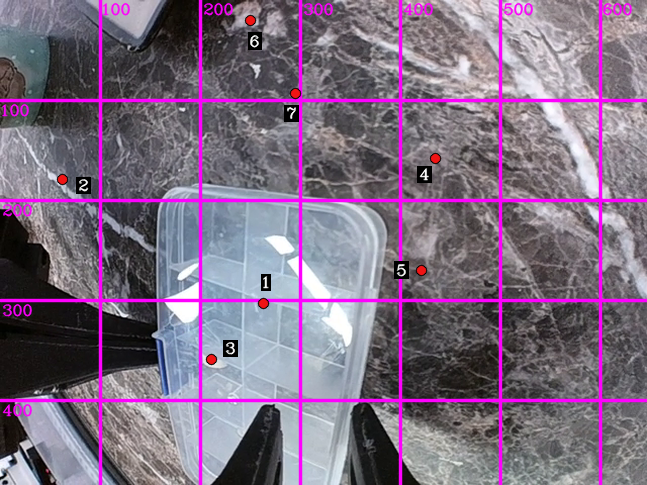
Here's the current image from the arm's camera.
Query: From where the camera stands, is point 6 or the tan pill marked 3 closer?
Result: Point 6
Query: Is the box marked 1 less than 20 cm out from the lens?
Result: Yes
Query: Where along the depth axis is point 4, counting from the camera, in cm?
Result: Approximately 8.2 cm
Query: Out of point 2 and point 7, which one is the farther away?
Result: Point 2
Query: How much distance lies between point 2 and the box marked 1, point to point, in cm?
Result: Approximately 16.6 cm
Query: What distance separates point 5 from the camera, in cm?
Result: Approximately 8.8 cm
